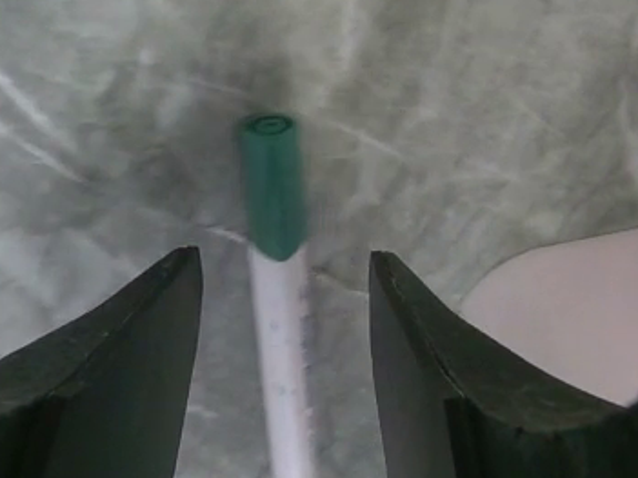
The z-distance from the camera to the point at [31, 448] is 6.4 centimetres.
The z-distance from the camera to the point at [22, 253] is 15.7 centimetres.
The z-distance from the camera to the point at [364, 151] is 16.1 centimetres.
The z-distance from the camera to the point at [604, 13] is 15.3 centimetres.
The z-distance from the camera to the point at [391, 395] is 10.9 centimetres.
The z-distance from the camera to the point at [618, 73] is 16.3 centimetres.
